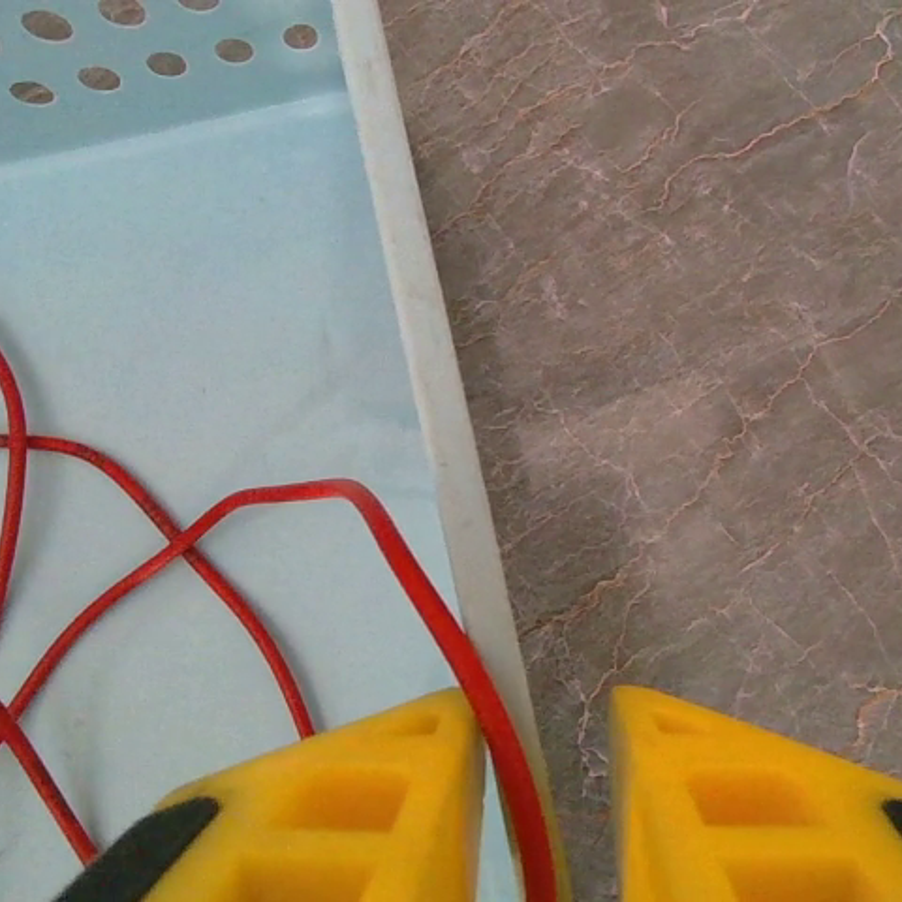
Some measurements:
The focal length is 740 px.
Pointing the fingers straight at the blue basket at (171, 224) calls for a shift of 8.9 centimeters to the left and 4.4 centimeters up.
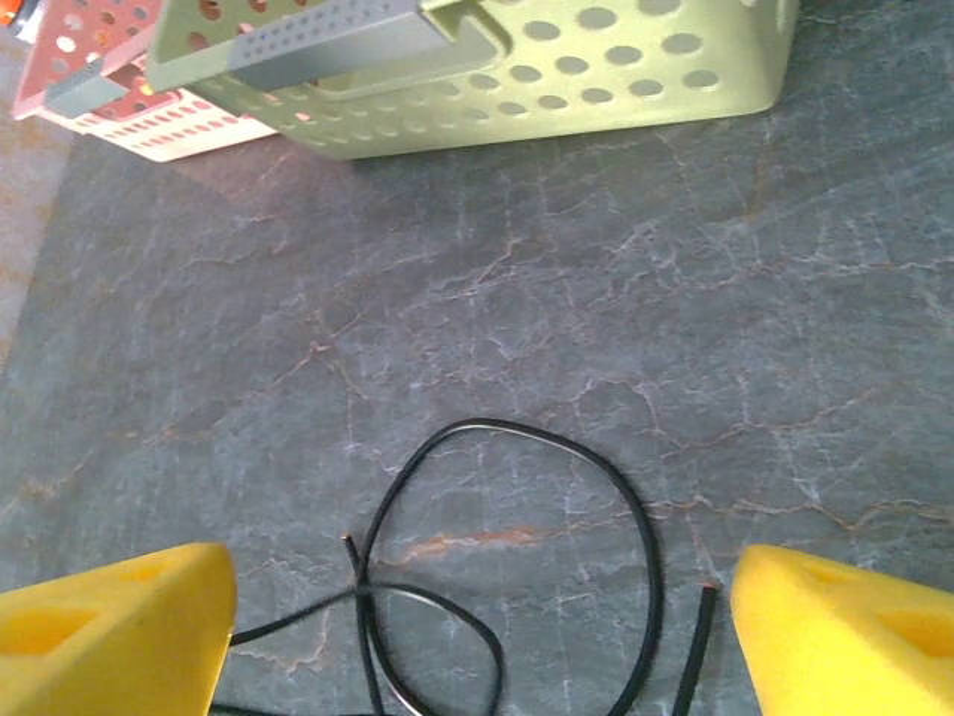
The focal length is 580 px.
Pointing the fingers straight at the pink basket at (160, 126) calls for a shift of 18.3 centimeters to the left and 4.5 centimeters up.
